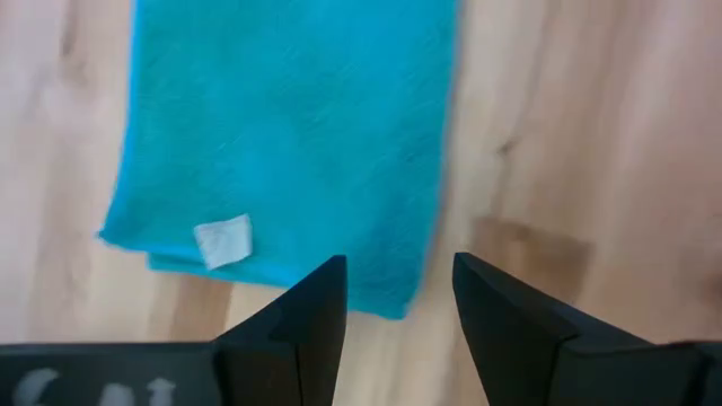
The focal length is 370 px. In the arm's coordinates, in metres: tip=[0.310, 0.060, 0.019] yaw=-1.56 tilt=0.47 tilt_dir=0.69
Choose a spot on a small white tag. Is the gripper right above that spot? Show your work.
Small white tag: pixel (221, 236)
Where the gripper would land: (415, 258)
Error right in the image ≈ -0.083 m
Error up in the image ≈ 0.008 m
Image right, in the arm's axes = (cos(yaw), sin(yaw)) = (cos(-1.56), sin(-1.56)) = (0.011, -1.000)
Image up, in the arm's axes = (-sin(yaw), cos(yaw)) = (1.000, 0.011)
Move = error right * image right + error up * image up = -0.083 * (0.011, -1.000) + 0.008 * (1.000, 0.011) = (0.007, 0.083) m
Goal = tip + move = (0.310, 0.060) + (0.007, 0.083) = (0.317, 0.143) m
Length of the move = sqrt(0.007^2 + 0.083^2) = 0.083 m
Lined up (within 0.02 m)? 0.083 >= 0.02, so no
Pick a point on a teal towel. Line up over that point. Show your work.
Teal towel: pixel (289, 89)
Where the gripper would land: (415, 258)
Error right in the image ≈ -0.050 m
Error up in the image ≈ 0.068 m
Image right, in the arm's axes = (cos(yaw), sin(yaw)) = (cos(-1.56), sin(-1.56)) = (0.011, -1.000)
Image up, in the arm's axes = (-sin(yaw), cos(yaw)) = (1.000, 0.011)
Move = error right * image right + error up * image up = -0.050 * (0.011, -1.000) + 0.068 * (1.000, 0.011) = (0.067, 0.051) m
Goal = tip + move = (0.310, 0.060) + (0.067, 0.051) = (0.377, 0.111) m
Length of the move = sqrt(0.067^2 + 0.051^2) = 0.084 m
Lined up before moving (within 0.02 m)? 0.084 >= 0.02, so no
